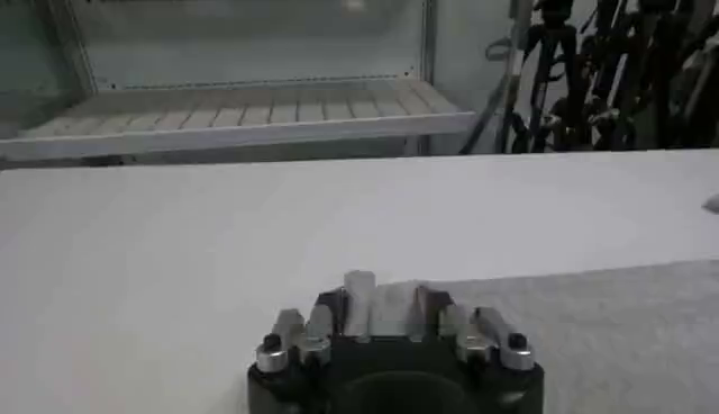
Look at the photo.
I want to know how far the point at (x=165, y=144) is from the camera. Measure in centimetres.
68.2 centimetres
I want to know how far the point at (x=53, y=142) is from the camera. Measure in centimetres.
66.5 centimetres
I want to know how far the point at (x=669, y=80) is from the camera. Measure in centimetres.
107.5 centimetres
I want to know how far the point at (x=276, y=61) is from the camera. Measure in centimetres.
102.6 centimetres
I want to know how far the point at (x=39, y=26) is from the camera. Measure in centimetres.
85.8 centimetres
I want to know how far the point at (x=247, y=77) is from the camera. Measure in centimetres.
102.3 centimetres
